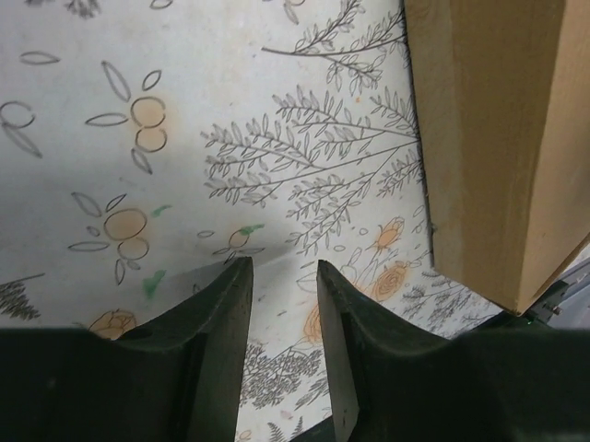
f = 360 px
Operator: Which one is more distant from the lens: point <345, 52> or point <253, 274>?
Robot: point <253, 274>
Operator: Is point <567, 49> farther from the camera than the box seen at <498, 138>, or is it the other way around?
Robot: the box seen at <498, 138>
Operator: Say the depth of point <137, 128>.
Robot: 4.1 in
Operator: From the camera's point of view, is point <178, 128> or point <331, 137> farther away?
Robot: point <331, 137>
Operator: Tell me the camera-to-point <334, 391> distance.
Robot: 3.7 in
